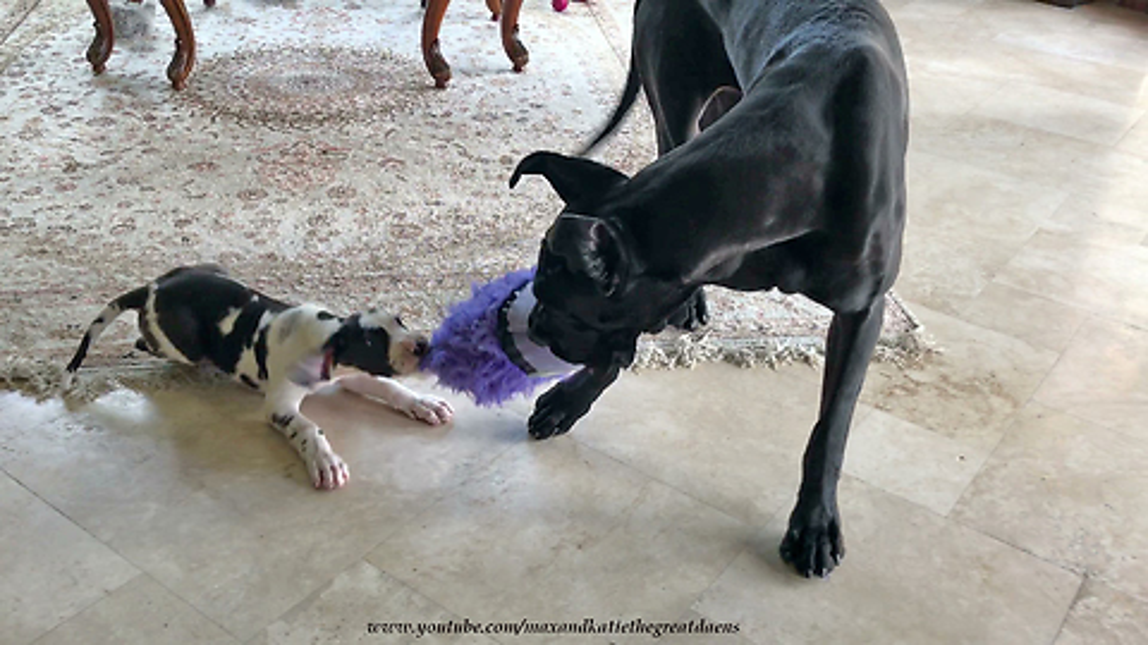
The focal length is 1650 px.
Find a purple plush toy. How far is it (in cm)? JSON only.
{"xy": [493, 345], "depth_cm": 255.6}
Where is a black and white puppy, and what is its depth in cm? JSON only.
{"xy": [273, 352], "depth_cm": 263.2}
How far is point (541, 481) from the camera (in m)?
2.59
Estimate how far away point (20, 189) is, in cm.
336.0
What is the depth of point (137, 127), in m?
3.69
